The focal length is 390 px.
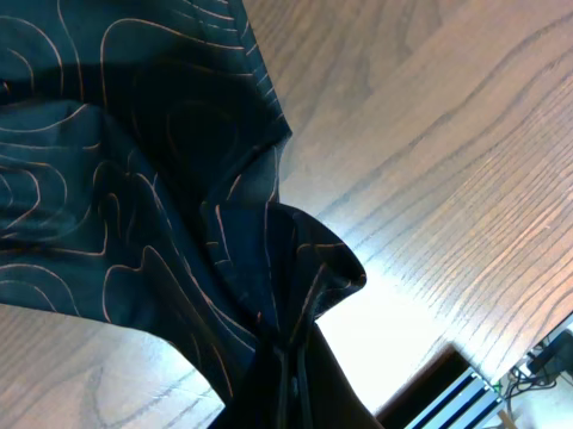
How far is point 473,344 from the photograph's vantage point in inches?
12.63

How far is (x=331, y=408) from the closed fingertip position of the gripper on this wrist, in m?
0.036

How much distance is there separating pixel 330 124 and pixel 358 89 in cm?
2.8

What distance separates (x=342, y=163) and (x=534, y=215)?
0.542 ft

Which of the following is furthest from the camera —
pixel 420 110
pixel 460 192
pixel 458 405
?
pixel 458 405

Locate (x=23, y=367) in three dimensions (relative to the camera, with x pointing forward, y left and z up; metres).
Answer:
(0.252, 0.172, -0.100)

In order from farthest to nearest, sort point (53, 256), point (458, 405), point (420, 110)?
point (458, 405) > point (420, 110) > point (53, 256)

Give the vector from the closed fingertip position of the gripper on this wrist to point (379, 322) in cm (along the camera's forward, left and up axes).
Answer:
(20.1, -7.0, -4.8)

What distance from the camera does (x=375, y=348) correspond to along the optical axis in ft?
0.991

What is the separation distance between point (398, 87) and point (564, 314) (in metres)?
0.252

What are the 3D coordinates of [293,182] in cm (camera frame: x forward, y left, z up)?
(25.4, -0.4, 2.1)

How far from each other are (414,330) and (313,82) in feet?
0.670

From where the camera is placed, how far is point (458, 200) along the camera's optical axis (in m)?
0.282

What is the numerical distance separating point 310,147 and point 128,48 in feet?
0.396

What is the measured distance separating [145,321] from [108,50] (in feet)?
0.548

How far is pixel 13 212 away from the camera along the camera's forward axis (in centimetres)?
22.5

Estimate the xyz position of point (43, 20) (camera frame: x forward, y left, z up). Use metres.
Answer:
(0.206, 0.130, 0.104)

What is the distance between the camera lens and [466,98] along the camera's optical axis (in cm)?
26.2

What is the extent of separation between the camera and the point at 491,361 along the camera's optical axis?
0.330 m

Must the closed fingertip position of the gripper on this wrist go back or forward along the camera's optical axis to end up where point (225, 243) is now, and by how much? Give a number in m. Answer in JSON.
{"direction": "forward", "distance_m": 0.146}

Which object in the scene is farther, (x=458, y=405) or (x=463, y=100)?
(x=458, y=405)

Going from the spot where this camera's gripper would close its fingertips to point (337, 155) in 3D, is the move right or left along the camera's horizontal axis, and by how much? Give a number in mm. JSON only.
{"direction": "right", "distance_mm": 33}

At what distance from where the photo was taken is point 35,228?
0.230m

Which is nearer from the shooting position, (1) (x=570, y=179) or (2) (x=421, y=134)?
(2) (x=421, y=134)

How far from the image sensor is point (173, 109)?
9.02 inches

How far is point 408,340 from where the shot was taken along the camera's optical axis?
0.306m
